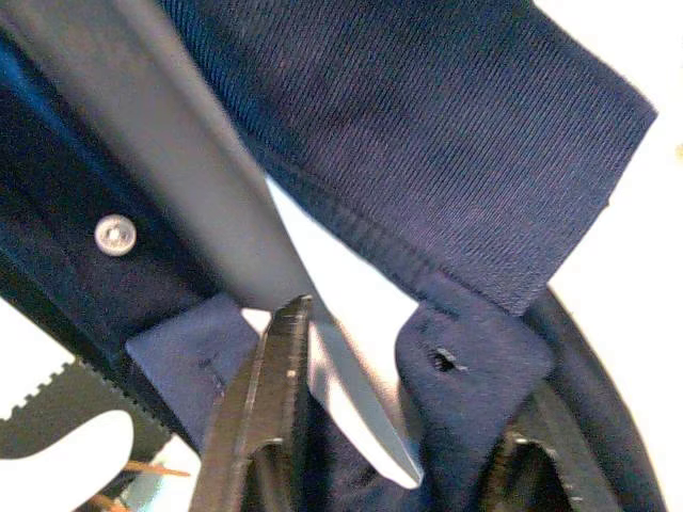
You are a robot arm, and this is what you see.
> i need the depth for the point at x=197, y=422
Options: 0.372 metres | 0.096 metres | 0.188 metres | 0.048 metres
0.096 metres
> How far away does the point at x=381, y=493 sit from the point where this was shot?
Options: 0.095 metres | 0.051 metres | 0.027 metres
0.095 metres
> How far back from the lens is the point at x=544, y=198?
Options: 0.046 metres | 0.080 metres
0.080 metres
> How far away from the viewer does the point at x=561, y=108 sit?
Options: 0.078 metres | 0.034 metres | 0.052 metres
0.078 metres
